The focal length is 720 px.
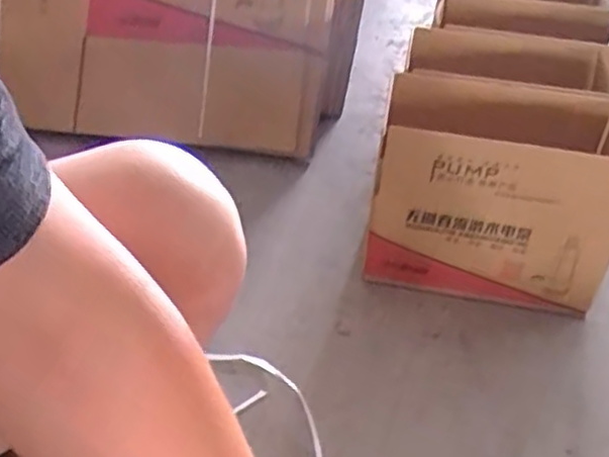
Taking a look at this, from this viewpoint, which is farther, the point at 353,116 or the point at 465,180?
the point at 353,116

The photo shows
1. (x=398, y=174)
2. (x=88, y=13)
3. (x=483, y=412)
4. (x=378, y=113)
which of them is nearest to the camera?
(x=483, y=412)

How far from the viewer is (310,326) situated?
3.525 feet

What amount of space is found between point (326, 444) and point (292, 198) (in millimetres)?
620

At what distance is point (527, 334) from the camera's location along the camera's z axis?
1.081 metres

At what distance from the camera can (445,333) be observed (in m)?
1.069

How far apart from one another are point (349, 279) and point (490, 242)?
22.1 cm

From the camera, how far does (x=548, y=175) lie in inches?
40.05

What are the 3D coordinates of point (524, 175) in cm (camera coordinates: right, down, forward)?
(30.8, -7.4, 102.3)

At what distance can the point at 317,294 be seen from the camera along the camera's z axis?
1.115 metres

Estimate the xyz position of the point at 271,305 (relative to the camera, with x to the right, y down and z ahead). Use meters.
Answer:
(-0.051, 0.117, 1.090)

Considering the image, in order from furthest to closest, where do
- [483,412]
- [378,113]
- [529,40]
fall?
[378,113], [529,40], [483,412]

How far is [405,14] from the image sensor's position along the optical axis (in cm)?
222.1

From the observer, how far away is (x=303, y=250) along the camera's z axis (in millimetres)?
1226

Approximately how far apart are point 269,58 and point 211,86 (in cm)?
14.1

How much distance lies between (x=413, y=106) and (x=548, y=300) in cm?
38.6

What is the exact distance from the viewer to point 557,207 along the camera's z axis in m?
1.044

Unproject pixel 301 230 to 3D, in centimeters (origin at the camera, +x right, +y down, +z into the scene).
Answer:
(-0.6, 0.3, 131.6)

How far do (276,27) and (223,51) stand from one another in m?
0.118

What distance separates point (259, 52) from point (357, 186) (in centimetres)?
34.0

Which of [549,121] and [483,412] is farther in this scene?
[549,121]

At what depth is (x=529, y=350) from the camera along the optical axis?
104.5cm
